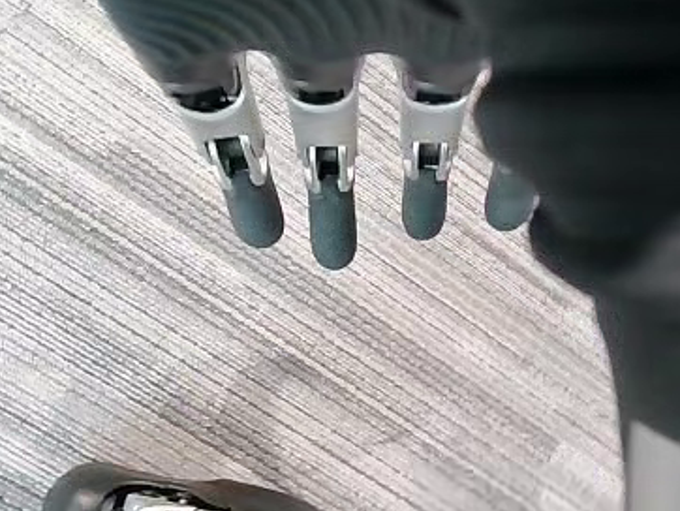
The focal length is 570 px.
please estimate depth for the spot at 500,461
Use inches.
17.3 inches.
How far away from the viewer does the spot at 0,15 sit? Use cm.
45.1 centimetres.
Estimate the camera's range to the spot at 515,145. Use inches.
2.2 inches.
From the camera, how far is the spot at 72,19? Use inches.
18.2 inches.
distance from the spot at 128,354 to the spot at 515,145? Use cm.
39.5 centimetres.
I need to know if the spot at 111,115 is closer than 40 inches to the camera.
Yes.
